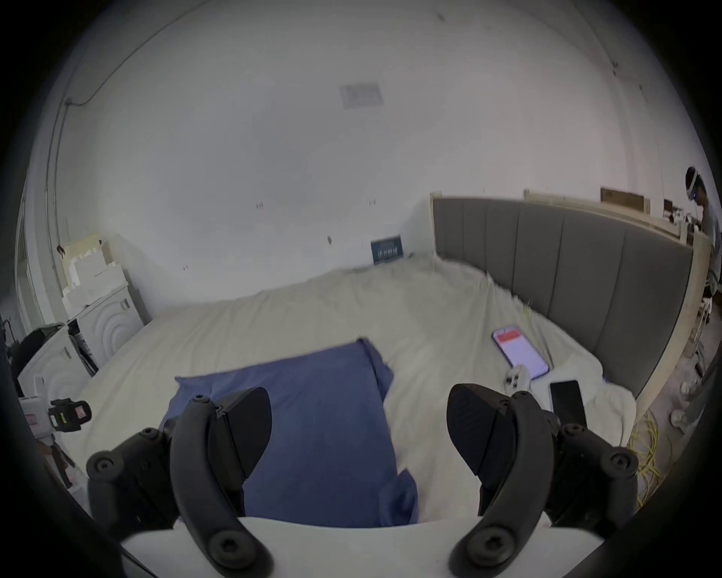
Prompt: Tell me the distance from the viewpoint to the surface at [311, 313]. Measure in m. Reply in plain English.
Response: Along the camera's viewing axis, the surface at [311, 313] is 0.757 meters out.

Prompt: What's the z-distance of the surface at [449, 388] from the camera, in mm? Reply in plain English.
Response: The z-distance from the camera to the surface at [449, 388] is 366 millimeters.

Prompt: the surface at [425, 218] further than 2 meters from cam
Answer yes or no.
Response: no

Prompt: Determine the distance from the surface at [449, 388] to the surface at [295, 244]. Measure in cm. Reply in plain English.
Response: The surface at [449, 388] and the surface at [295, 244] sit about 103.9 centimeters from each other.

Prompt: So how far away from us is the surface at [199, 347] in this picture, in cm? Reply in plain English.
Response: The surface at [199, 347] has a depth from the camera of 64.5 centimeters.

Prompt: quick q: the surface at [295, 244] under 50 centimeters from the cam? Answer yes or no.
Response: no

